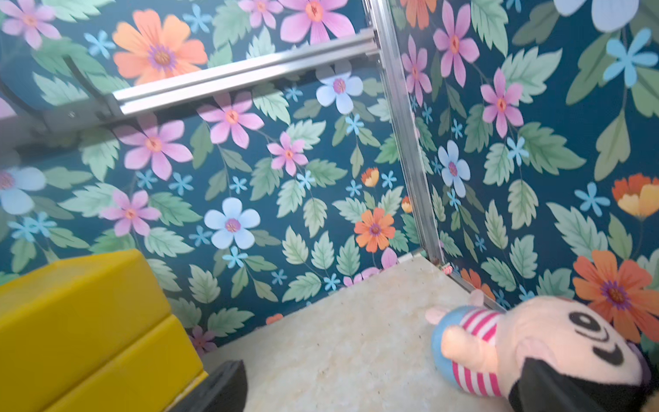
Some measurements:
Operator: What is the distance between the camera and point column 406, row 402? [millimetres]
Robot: 302 mm.
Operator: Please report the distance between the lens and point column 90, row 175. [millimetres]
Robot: 507 mm.
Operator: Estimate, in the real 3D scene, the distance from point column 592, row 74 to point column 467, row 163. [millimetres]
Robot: 205 mm.
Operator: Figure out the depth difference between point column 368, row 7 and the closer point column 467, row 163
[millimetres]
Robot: 72 mm.
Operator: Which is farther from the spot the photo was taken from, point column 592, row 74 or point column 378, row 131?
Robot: Point column 378, row 131.
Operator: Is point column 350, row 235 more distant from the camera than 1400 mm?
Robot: No.
